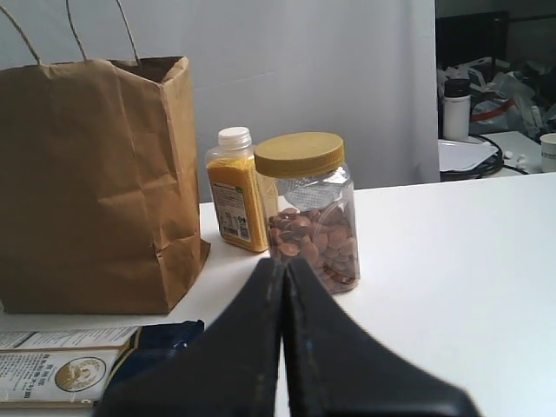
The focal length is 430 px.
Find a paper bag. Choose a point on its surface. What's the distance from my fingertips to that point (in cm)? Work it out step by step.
Where the fingertips would meet: at (283, 311), depth ~ 12.0 cm
Paper bag: at (101, 238), depth ~ 43.9 cm
Forward = object depth - fingertip depth = 43.9 - 12.0 = 31.9 cm
Right of the fingertips ~ -18.1 cm
Down from the fingertips ~ 1.5 cm
Total distance = sqrt(forward**2 + right**2 + down**2) = sqrt(31.9**2 + (-18.1)**2 + 1.5**2) = 36.7 cm
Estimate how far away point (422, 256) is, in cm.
49.8
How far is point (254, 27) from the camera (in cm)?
83.5
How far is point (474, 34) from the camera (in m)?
3.220
